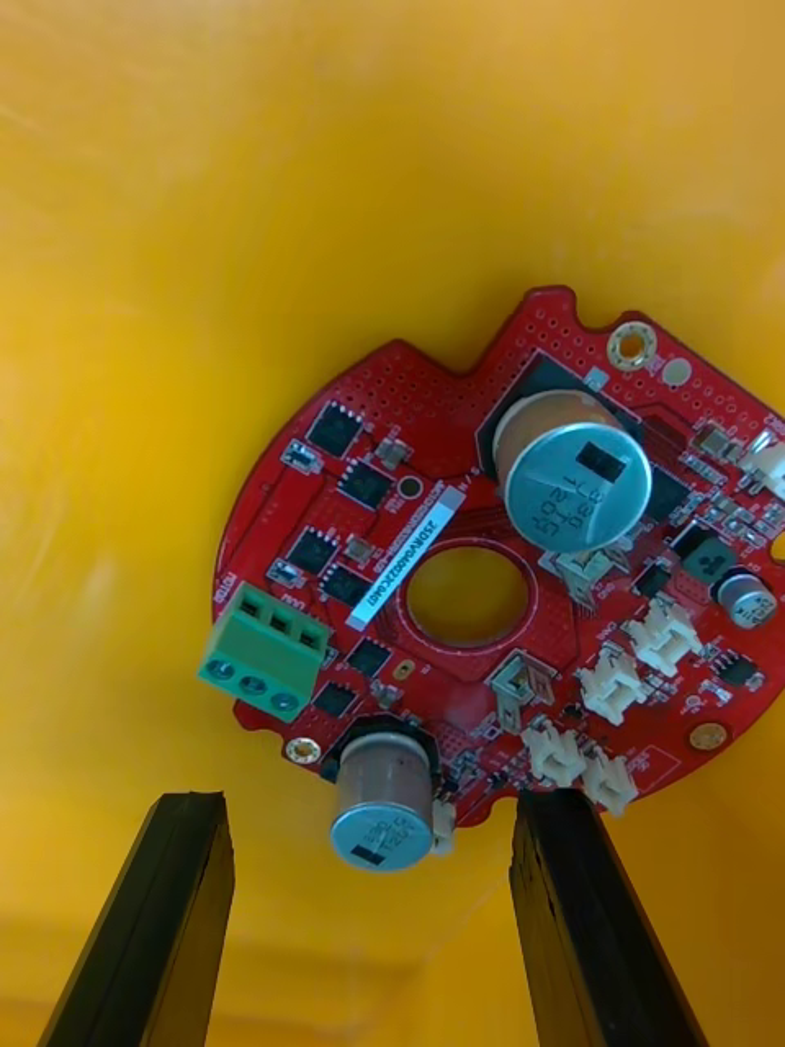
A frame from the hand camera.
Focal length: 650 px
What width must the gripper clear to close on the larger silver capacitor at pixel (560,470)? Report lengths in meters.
Approx. 0.016 meters

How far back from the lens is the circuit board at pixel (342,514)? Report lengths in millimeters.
Approx. 92 millimeters

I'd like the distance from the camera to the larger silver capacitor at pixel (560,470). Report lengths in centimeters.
Approx. 7.2 centimeters

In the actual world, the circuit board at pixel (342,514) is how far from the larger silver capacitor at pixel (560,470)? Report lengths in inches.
Approx. 1.3 inches

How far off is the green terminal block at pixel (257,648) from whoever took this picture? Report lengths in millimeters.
Approx. 89 millimeters

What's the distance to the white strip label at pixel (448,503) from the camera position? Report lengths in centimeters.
Approx. 9.0 centimeters

